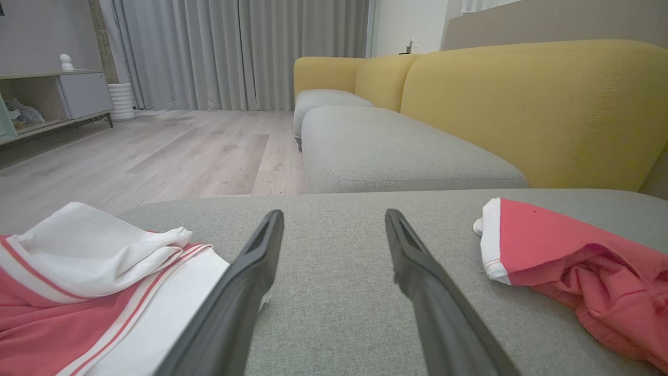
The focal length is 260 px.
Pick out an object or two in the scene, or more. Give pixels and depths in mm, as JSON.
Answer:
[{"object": "red garment", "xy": [573, 250], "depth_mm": 196}]

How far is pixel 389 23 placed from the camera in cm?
254.5

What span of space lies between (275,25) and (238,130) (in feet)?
5.49

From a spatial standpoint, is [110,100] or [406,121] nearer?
[406,121]

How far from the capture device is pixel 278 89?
11.229 feet

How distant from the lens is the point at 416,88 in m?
1.39

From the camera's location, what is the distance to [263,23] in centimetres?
306.7

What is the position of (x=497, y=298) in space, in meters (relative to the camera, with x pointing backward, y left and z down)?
(-0.220, -0.144, 0.088)

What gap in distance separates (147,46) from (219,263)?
3.95m

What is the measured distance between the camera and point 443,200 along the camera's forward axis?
40.6 centimetres

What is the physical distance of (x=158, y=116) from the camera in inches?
112.44

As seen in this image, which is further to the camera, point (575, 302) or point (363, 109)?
point (363, 109)

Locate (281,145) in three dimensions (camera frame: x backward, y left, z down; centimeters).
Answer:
(-199.8, 41.7, -42.1)

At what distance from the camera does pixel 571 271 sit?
20.3 cm

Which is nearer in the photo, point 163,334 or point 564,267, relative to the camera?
point 163,334

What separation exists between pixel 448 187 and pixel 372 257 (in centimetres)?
43.5

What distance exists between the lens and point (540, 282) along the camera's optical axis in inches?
8.23

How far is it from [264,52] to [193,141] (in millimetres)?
1873
